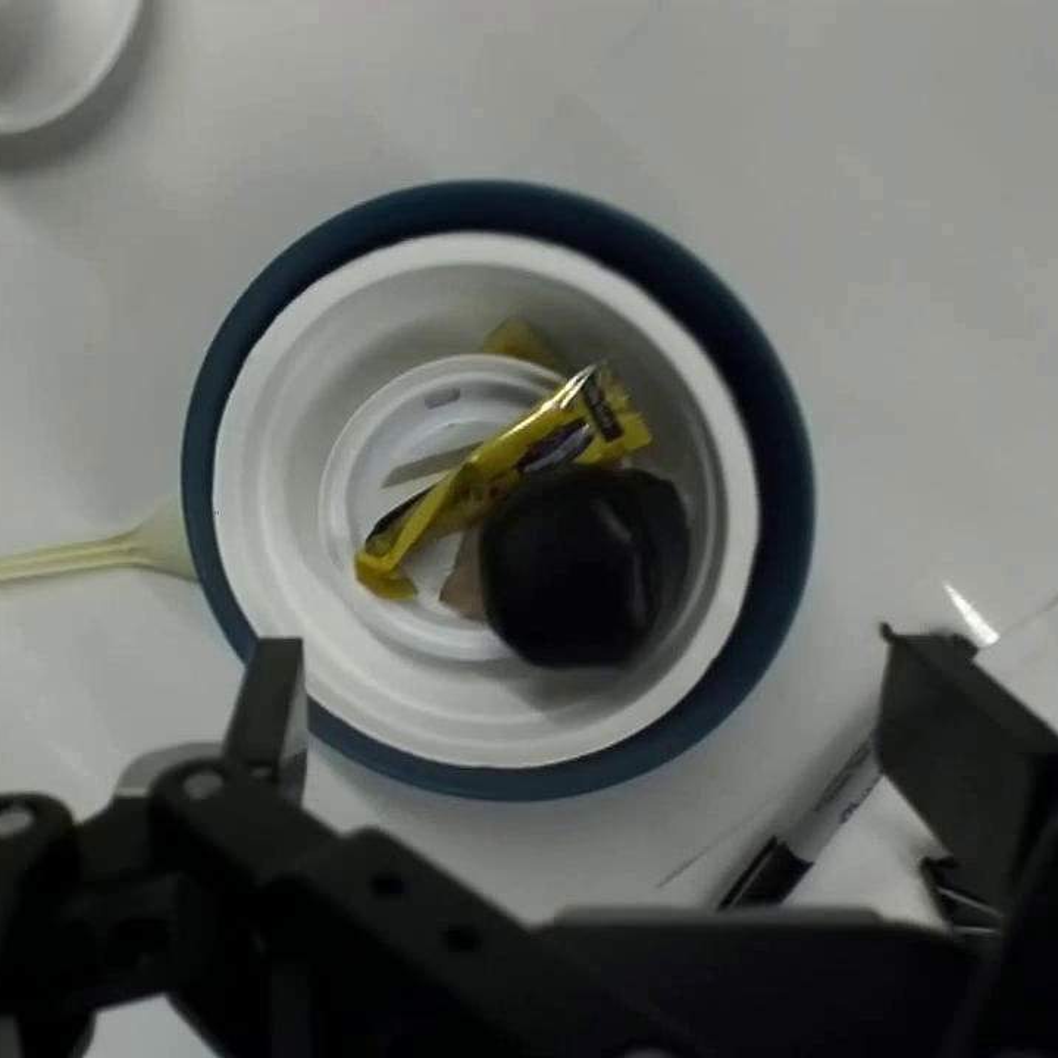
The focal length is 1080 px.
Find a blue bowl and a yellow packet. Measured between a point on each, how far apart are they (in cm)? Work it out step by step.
Blue bowl: at (548, 215), depth ≈ 27.2 cm
Yellow packet: at (582, 428), depth ≈ 31.8 cm
Offset across the image ≈ 5.2 cm
Depth offset = 31.8 − 27.2 = 4.6 cm
Distance = √(offset across the image² + depth offset²) = √(5.2² + 4.6²) = 6.9 cm
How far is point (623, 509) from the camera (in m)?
0.282
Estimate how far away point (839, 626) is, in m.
0.342
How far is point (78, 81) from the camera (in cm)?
34.6
